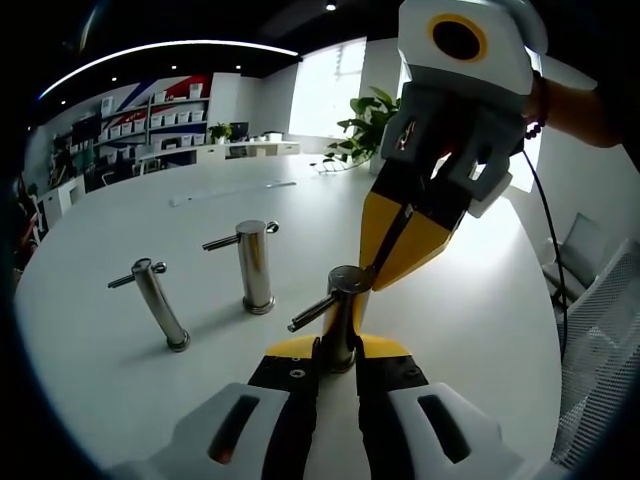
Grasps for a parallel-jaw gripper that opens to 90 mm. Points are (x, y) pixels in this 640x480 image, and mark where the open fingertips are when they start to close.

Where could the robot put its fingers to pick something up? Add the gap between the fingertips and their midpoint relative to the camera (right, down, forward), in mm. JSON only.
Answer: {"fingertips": [[204, 266], [305, 268]], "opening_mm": 72, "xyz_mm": [-53, 16, 134]}

